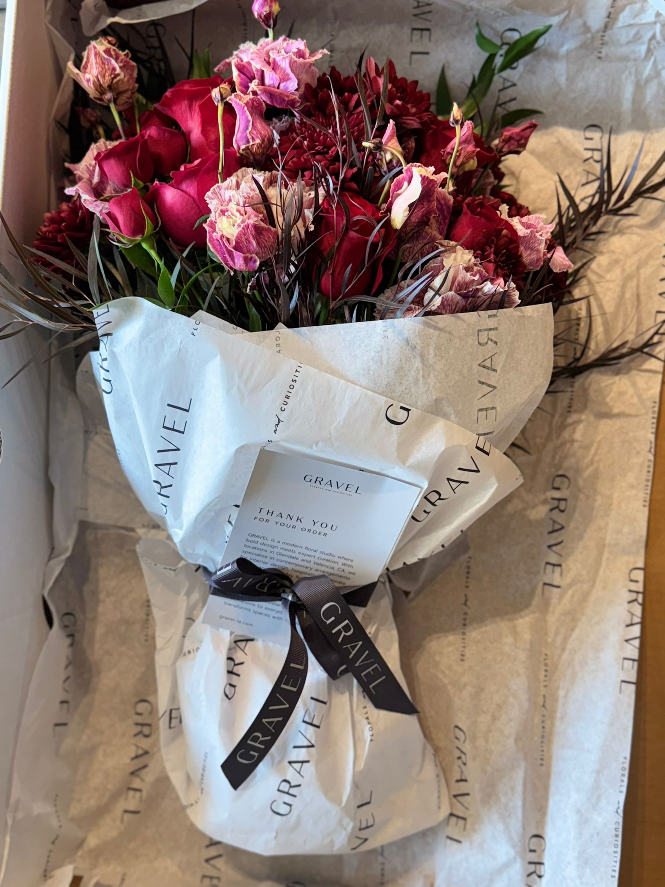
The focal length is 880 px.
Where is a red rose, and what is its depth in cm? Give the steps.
Position in the image: (352, 246)
Endpoints: (351, 193), (352, 296)
Apparent size = √((352 - 351)² + (296 - 193)²) = 103 px
Actual size ≈ 5.3 cm
Distance from the camera = focal length × actual size / apparent size = 880 × 5.3 / 103 = 45.3 cm
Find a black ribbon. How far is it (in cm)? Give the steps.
Position in the image: (323, 645)
Endpoints: (237, 787), (312, 577)
Apparent size = √((312 - 237)² + (787 - 577)²) = 223 px
Actual size ≈ 14.3 cm
Distance from the camera = focal length × actual size / apparent size = 880 × 14.3 / 223 = 56.4 cm
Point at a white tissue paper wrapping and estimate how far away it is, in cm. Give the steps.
Position in the image: (203, 484)
Endpoints: (279, 853), (323, 329)
Apparent size = √((323 - 279)² + (853 - 329)²) = 526 px
Actual size ≈ 30.3 cm
Distance from the camera = focal length × actual size / apparent size = 880 × 30.3 / 526 = 50.7 cm
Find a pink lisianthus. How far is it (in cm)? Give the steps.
Position in the image: (455, 287)
Endpoints: (384, 294), (513, 284)
Apparent size = √((513 - 384)² + (294 - 284)²) = 129 px
Actual size ≈ 6.9 cm
Distance from the camera = focal length × actual size / apparent size = 880 × 6.9 / 129 = 47.1 cm
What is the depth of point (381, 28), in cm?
61.0
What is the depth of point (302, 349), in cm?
48.0
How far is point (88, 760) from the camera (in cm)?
65.4
